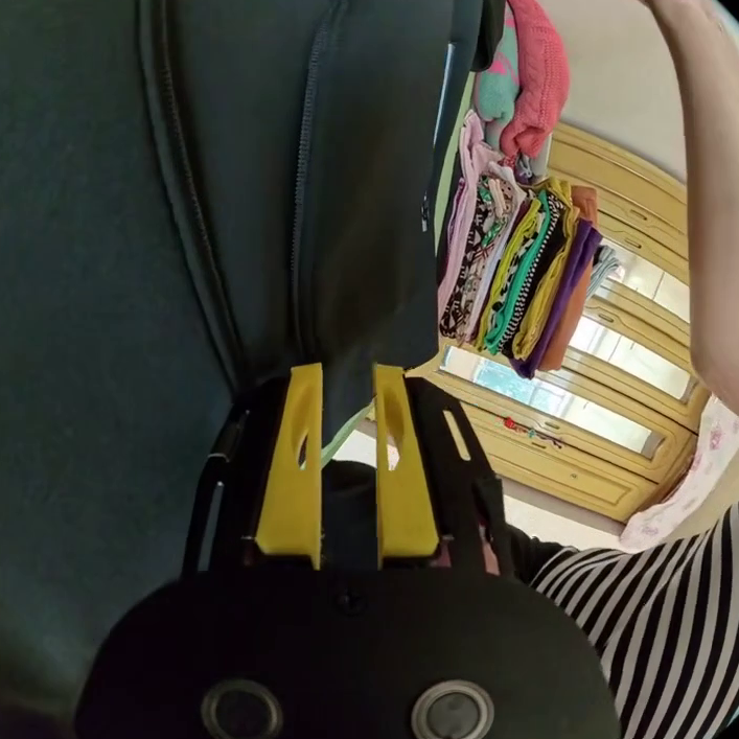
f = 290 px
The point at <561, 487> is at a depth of 1.32 m.
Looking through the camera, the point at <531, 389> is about 1.23 m away.
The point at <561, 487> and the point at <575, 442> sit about 0.30 m from each other.
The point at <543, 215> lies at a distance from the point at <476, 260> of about 0.15 m.
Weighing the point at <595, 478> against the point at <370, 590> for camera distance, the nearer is the point at <370, 590>.
